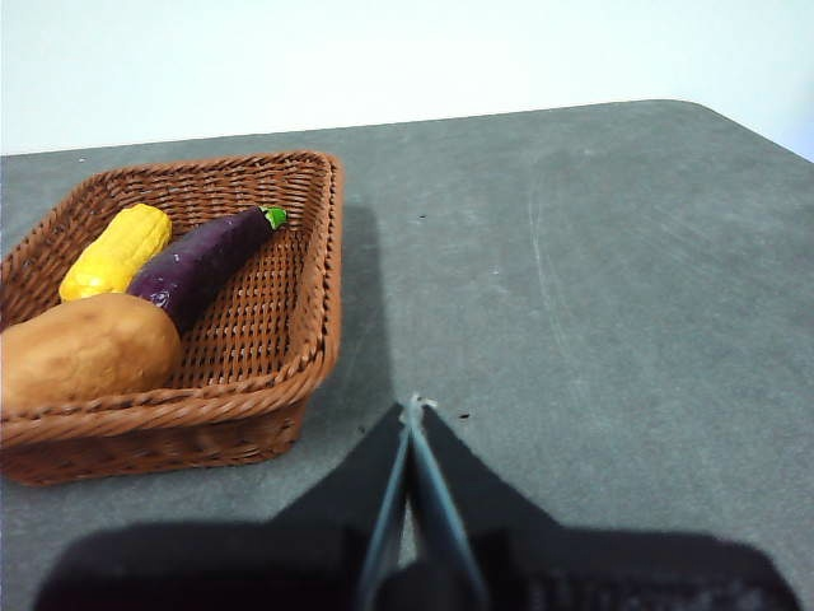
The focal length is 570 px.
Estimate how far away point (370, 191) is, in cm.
53.9
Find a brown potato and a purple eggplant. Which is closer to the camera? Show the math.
Brown potato: at (83, 350), depth ≈ 25.0 cm
Purple eggplant: at (201, 261), depth ≈ 34.2 cm
Comparison: 25.0 < 34.2
Closer: brown potato
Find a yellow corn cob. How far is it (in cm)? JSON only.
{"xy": [118, 250], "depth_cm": 34.8}
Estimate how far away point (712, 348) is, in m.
0.326
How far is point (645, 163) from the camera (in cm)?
55.8
